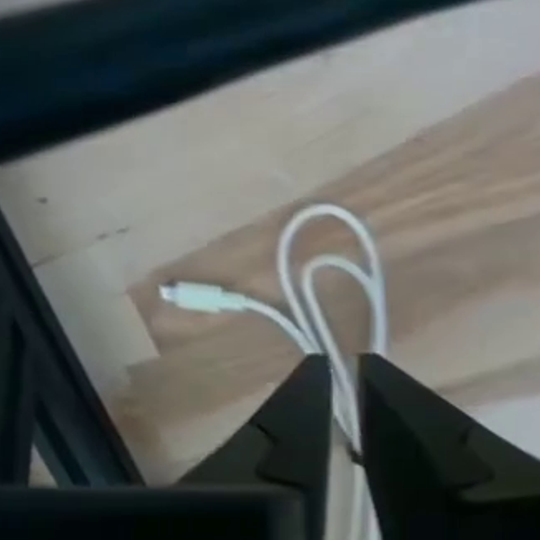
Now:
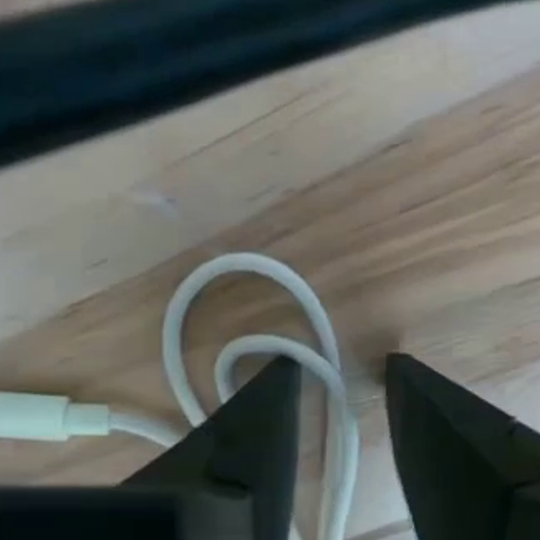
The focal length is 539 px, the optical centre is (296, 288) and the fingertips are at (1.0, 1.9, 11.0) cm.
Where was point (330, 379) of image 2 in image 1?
[369, 286]
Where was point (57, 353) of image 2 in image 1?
[219, 260]
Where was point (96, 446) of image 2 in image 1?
[236, 319]
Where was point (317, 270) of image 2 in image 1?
[368, 215]
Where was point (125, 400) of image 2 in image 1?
[255, 290]
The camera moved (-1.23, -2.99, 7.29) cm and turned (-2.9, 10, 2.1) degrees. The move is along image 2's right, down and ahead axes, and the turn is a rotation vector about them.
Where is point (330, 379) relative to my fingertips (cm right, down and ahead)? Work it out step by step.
Match in image 1: (369, 286)
Lens distortion: small
Corrected for the turn = (369, 286) rotated by (2.9, -10, -2.1) degrees = (274, 258)
Shift in y = 258 − 379 = -121 px
Pixels from centre = 258 − 288 = -30 px
Depth = (focal length × move down − pixels from centre × move ahead) ÷ shift = (539 × (-2.99) − (-30) × 7.29) ÷ (-121) = (-1611.61 − (-218.7)) ÷ (-121) = -1392.91 ÷ (-121) = 11.5 cm
Right of the camera = (x − centre x) × depth ÷ focal length = (330 − 296) × 11.5 ÷ 539 = 0.7 cm
Down from the camera = (y − centre y) × depth ÷ focal length = (379 − 288) × 11.5 ÷ 539 = 1.9 cm
Offset = (right, down, depth) − fingertips = (0.7, 1.9, 11.5) − (1.0, 1.9, 11.0) = (-0.3, 0.0, 0.5) cm
Would closing now pinch that exact spot? yes
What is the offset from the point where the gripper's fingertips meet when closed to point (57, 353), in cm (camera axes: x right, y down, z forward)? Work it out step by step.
Match in image 1: (219, 260)
Lens distortion: small
Corrected for the turn = (219, 260) rotated by (2.9, -10, -2.1) degrees = (117, 235)
Shift in y = 235 − 353 = -118 px
Pixels from centre = 235 − 288 = -53 px
Depth = (focal length × move down − pixels from centre × move ahead) ÷ shift = (539 × (-2.99) − (-53) × 7.29) ÷ (-118) = (-1611.61 − (-386.37)) ÷ (-118) = -1225.24 ÷ (-118) = 10.4 cm
Right of the camera = (x − centre x) × depth ÷ focal length = (57 − 296) × 10.4 ÷ 539 = -4.6 cm
Down from the camera = (y − centre y) × depth ÷ focal length = (353 − 288) × 10.4 ÷ 539 = 1.3 cm
Offset = (right, down, depth) − fingertips = (-4.6, 1.3, 10.4) − (1.0, 1.9, 11.0) = (-5.6, -0.6, -0.6) cm
Would closing now pinch that exact spot? no
